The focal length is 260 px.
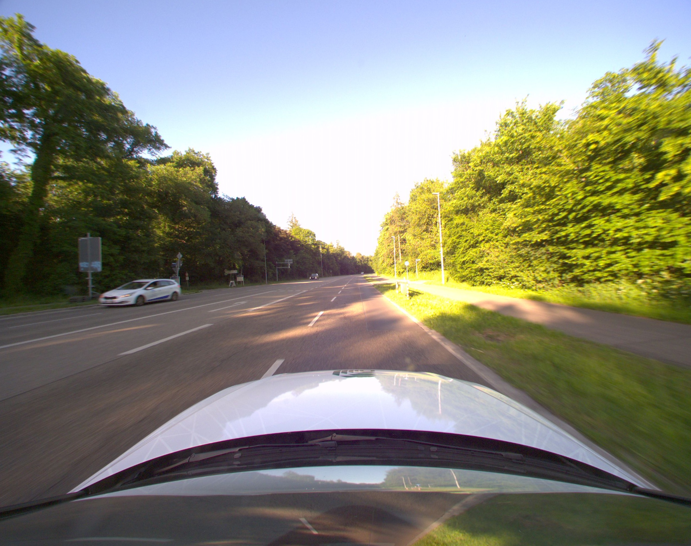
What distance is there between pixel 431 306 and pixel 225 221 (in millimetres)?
39824

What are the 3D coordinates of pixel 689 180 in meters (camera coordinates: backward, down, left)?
(-7.86, -2.74, -10.30)

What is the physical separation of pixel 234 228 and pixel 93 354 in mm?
39017

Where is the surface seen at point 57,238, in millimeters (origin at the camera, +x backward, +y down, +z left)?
(-22181, -2790, 25161)

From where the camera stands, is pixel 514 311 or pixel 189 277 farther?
pixel 189 277

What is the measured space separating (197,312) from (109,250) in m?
16.0

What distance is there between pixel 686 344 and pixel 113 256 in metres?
30.6

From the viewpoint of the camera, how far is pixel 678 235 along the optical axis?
743cm

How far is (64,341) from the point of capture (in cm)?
646

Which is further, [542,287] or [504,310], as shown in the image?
[542,287]

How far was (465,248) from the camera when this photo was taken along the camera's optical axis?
62.8 ft

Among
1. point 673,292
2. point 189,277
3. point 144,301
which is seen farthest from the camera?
point 189,277

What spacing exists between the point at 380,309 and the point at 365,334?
4677mm

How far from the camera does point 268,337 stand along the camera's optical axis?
253 inches

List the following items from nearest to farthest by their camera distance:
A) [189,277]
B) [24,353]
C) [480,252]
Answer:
[24,353]
[480,252]
[189,277]

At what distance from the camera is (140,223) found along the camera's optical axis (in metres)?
23.0

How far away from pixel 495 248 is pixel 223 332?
16.8 metres

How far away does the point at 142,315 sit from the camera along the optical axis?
1077 cm

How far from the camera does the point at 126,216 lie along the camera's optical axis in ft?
74.8

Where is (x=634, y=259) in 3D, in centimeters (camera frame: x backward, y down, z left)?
(-820, -38, -900)

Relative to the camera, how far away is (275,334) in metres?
6.64

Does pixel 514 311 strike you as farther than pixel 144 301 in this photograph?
No

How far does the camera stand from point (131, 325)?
8.38 m
